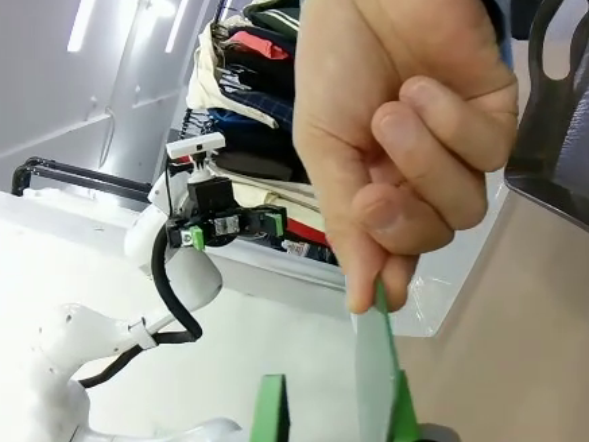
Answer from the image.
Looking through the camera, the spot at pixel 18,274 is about 6.0 feet away.
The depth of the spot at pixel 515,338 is 1.4 feet.
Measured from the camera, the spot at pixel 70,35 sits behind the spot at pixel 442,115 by 8.4 feet.
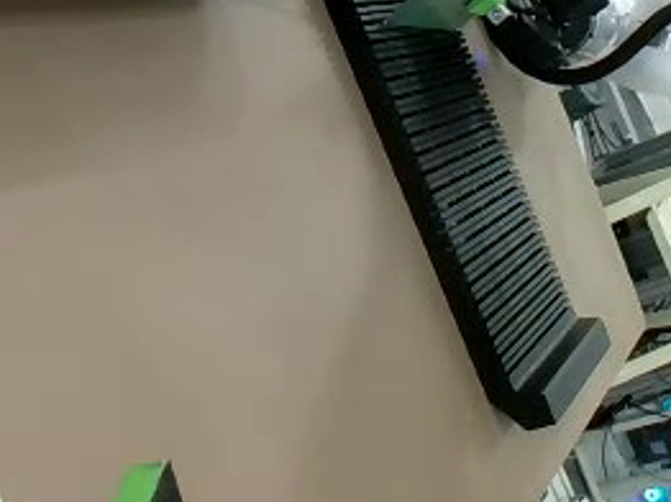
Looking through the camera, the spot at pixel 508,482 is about 2.4 feet away.
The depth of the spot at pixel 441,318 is 2.3 feet.
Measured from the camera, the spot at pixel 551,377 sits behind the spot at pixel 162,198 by 0.8 feet.
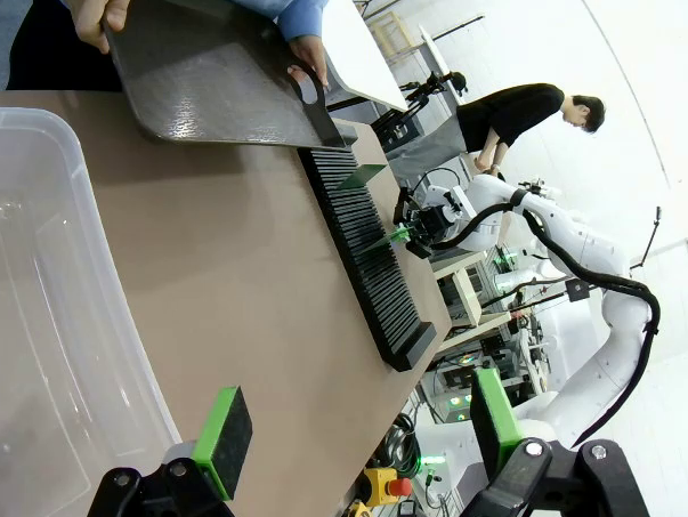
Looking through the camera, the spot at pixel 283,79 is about 2.1 feet away.
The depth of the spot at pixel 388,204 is 3.2 feet.
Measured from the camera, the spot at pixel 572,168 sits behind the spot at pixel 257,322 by 9.3 feet.
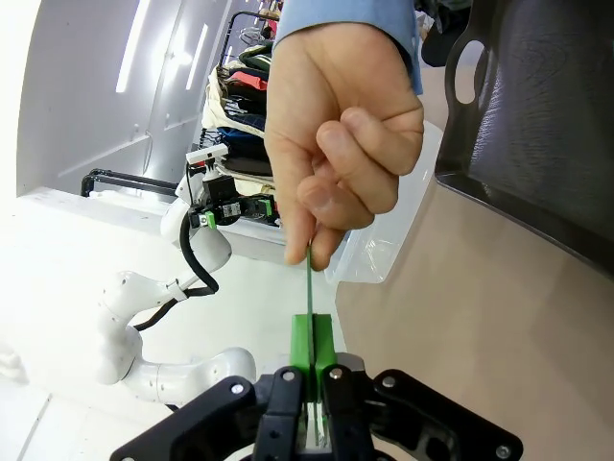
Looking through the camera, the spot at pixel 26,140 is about 5.0 feet away.
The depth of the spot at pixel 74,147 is 7.1 feet.
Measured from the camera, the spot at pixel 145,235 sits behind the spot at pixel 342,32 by 5.1 feet.
